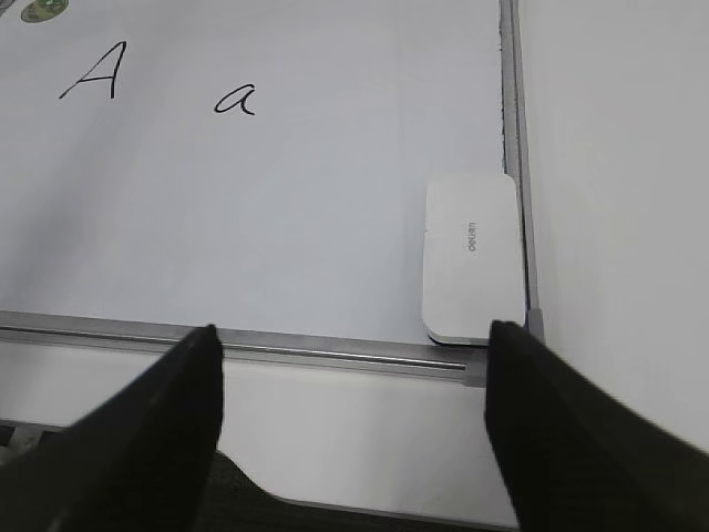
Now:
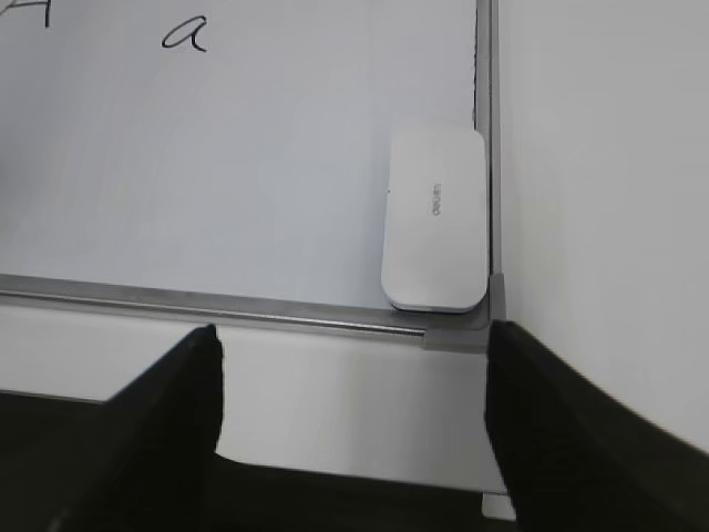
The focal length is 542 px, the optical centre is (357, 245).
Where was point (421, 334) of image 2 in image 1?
[462, 368]
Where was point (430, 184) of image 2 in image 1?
[465, 222]
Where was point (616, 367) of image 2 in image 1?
[662, 400]
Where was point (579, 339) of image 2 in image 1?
[622, 373]
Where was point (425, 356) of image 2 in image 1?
[468, 392]
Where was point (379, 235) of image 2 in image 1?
[417, 274]
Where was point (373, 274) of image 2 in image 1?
[413, 311]
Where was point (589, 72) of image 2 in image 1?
[614, 122]
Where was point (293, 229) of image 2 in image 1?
[334, 271]
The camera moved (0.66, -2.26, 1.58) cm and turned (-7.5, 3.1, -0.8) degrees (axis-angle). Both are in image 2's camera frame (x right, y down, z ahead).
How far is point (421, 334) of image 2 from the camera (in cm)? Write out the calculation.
Same point in image 1: (462, 368)
Lens distortion: small
Corrected for the turn = (462, 368) rotated by (7.5, -3.1, 0.8) degrees = (429, 296)
Parallax in y = 296 - 334 = -38 px
Pixels from centre = 296 - 245 = 51 px
Depth = (focal length × move down - pixels from centre × move ahead) / parallax = (542 × (-2.26) - 51 × 1.58) / (-38) = (-1224.92 - 80.58) / (-38) = -1305.5 / (-38) = 34.4 cm
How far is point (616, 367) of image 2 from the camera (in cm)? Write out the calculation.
Same point in image 1: (662, 400)
Lens distortion: small
Corrected for the turn = (662, 400) rotated by (7.5, -3.1, 0.8) degrees = (615, 326)
Parallax in y = 326 - 367 = -41 px
Pixels from centre = 326 - 245 = 81 px
Depth = (focal length × move down - pixels from centre × move ahead) / parallax = (542 × (-2.26) - 81 × 1.58) / (-41) = (-1224.92 - 127.98) / (-41) = -1352.9 / (-41) = 33.0 cm
